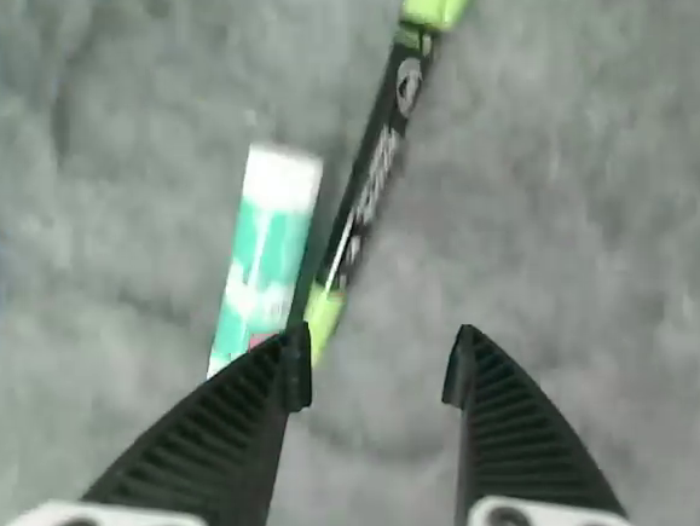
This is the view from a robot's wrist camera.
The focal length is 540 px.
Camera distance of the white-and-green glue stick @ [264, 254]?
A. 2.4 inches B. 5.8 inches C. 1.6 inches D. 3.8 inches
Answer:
B. 5.8 inches
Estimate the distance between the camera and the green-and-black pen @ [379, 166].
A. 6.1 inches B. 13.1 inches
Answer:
A. 6.1 inches
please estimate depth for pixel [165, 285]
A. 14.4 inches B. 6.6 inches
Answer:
B. 6.6 inches
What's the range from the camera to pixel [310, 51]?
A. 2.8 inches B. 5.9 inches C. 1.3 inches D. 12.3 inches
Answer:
B. 5.9 inches
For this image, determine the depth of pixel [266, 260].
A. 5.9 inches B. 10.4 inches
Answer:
A. 5.9 inches
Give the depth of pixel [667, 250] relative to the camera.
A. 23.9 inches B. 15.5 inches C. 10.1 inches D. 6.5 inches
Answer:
D. 6.5 inches
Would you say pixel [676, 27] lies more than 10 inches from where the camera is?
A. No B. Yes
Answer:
A. No
